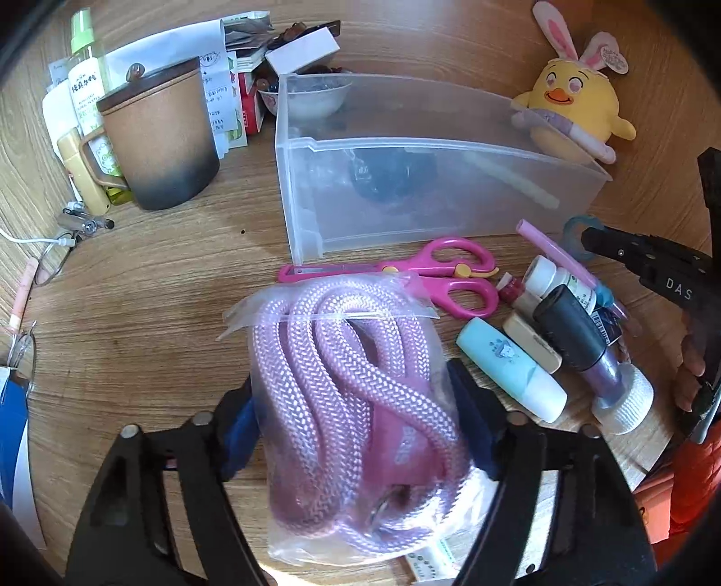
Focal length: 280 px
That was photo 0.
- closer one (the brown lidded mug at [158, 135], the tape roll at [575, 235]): brown lidded mug
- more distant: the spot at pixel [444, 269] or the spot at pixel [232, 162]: spot at pixel [232, 162]
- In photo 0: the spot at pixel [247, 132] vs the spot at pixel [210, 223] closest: spot at pixel [210, 223]
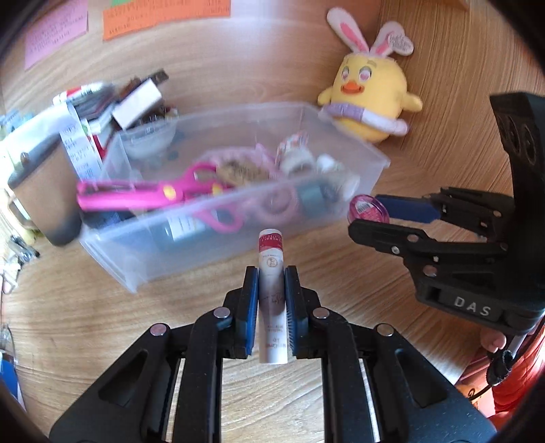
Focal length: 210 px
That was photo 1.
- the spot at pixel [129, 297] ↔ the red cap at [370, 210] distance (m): 0.215
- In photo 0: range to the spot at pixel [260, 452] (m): 0.101
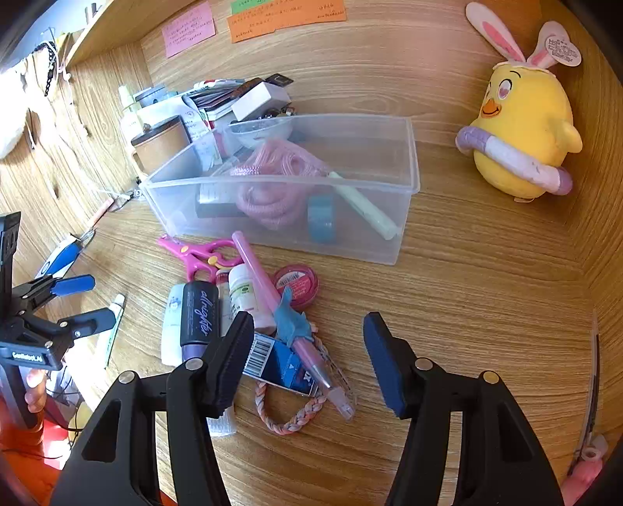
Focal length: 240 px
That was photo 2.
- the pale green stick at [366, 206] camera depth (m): 0.147
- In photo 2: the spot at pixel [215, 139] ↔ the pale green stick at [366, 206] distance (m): 0.257
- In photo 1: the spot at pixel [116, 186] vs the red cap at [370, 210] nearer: spot at pixel [116, 186]
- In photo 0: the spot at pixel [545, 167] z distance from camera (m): 0.132
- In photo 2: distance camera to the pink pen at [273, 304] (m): 0.142
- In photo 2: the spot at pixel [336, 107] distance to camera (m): 0.343
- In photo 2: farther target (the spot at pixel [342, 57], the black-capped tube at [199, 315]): spot at pixel [342, 57]
